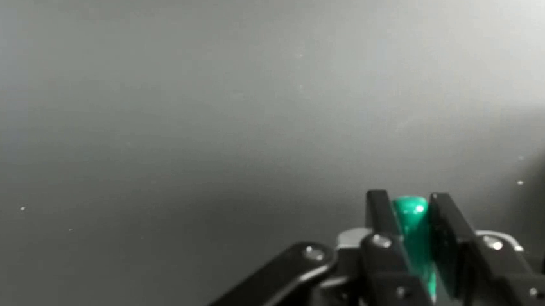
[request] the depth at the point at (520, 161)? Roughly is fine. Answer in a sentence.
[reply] The point at (520, 161) has a depth from the camera of 23 centimeters.
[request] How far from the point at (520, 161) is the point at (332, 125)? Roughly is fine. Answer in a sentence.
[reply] As the crow flies, the point at (332, 125) to the point at (520, 161) is 10 centimeters.
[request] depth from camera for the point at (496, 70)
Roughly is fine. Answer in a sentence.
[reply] The point at (496, 70) sits 23 centimeters from the camera.
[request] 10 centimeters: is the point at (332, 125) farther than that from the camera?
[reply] Yes.
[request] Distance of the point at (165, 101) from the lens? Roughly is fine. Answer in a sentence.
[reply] In camera coordinates, the point at (165, 101) has a depth of 22 centimeters.
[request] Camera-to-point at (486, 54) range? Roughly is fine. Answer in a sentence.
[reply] Looking through the camera, the point at (486, 54) is about 23 centimeters away.
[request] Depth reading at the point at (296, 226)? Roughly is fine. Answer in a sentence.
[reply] The picture puts the point at (296, 226) at a depth of 23 centimeters.
